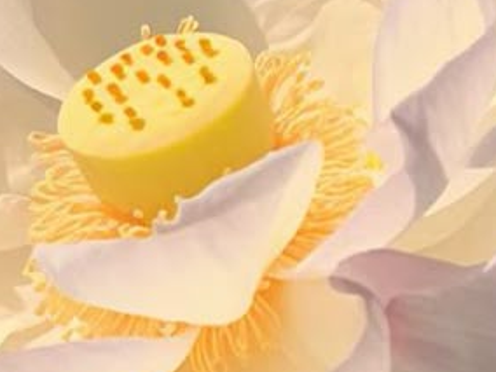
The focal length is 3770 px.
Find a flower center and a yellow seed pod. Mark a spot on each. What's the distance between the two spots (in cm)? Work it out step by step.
Flower center: pixel (175, 158), depth: about 58.1 cm
Yellow seed pod: pixel (165, 119), depth: about 58.1 cm
Gap across the image: about 0.6 cm
Depth gap = 58.1 - 58.1 = 0.0 cm
Total distance = sqrt(gap across the image^2 + depth gap^2) = sqrt(0.6^2 + 0.0^2) = 0.6 cm
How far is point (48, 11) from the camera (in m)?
0.61
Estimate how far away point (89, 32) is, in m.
0.62
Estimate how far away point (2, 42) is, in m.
0.60
